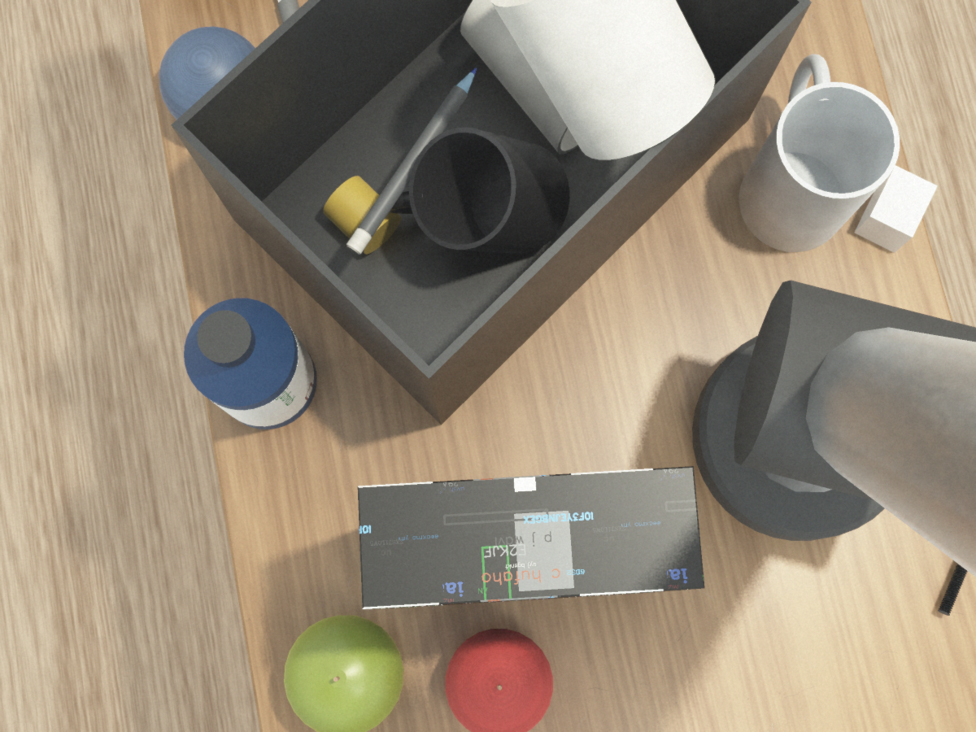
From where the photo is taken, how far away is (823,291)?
646 mm

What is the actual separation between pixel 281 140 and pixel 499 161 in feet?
0.47

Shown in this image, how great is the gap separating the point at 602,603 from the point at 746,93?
332mm

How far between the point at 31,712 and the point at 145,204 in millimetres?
600

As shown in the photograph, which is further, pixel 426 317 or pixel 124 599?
pixel 124 599

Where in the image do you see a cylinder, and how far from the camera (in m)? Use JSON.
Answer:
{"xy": [355, 210], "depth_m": 0.804}

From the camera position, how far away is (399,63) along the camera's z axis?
84.5cm

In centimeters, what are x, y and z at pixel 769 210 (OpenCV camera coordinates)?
(18.0, -9.9, 78.9)

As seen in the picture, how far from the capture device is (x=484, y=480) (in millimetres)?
597

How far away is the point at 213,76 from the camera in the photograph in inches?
31.02

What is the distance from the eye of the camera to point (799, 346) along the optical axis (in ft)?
2.02

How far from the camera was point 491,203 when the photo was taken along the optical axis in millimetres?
820

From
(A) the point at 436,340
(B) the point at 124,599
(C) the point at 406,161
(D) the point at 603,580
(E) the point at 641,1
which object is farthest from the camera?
(B) the point at 124,599

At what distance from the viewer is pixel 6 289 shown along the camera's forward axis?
58.01 inches

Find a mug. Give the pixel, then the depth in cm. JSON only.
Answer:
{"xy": [480, 190], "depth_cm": 82.4}

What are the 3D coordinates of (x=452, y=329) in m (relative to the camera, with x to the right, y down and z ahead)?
(-0.024, -0.024, 0.823)

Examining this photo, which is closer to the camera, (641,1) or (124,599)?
(641,1)

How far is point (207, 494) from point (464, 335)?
851 mm

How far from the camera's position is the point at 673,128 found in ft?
2.18
